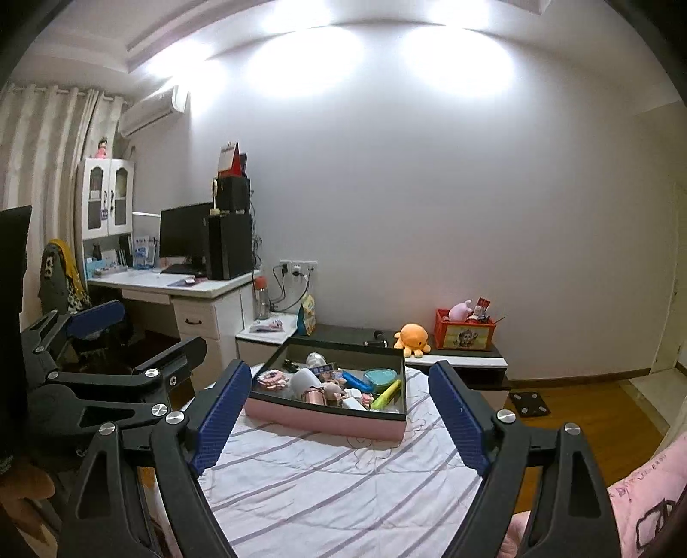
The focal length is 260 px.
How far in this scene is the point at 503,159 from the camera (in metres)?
1.20

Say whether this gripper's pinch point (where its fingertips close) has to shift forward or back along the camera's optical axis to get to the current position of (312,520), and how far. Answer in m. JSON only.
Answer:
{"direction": "forward", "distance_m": 0.105}

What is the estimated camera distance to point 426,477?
0.30 metres

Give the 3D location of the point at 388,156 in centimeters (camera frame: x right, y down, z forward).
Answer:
(28.9, -78.6, 134.4)

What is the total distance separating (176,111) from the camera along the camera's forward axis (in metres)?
1.44

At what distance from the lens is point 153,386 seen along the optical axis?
0.09 meters

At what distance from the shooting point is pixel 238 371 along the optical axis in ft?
0.34

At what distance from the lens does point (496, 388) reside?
1.13m

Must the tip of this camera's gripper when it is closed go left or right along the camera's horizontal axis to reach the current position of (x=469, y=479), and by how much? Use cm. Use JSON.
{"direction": "right", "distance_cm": 18.8}

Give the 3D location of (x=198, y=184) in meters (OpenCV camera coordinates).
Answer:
(-1.020, -0.800, 1.619)

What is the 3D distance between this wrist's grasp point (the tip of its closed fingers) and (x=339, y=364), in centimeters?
49.4

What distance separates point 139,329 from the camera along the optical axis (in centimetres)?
206.4

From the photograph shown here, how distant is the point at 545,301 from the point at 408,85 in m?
1.62

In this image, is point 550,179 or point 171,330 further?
point 171,330

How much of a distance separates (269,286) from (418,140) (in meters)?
1.30

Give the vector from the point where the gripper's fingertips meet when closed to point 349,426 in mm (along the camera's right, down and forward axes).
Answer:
(18, 174, 258)

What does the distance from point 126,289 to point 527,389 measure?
2.79 m

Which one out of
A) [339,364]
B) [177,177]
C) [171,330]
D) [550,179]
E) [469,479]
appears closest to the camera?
[469,479]

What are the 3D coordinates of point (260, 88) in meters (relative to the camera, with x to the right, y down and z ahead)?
(-0.534, -1.417, 1.356)

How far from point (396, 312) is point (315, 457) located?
4.218ft

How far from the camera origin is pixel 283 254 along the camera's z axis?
161.3 cm

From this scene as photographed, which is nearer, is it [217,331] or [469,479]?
[469,479]

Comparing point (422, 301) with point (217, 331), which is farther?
point (422, 301)

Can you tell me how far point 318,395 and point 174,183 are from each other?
6.678 ft

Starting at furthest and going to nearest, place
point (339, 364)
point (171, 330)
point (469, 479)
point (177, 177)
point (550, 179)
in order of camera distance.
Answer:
1. point (171, 330)
2. point (177, 177)
3. point (550, 179)
4. point (339, 364)
5. point (469, 479)

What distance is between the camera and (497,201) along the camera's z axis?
50.24 inches

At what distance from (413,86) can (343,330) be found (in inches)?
62.45
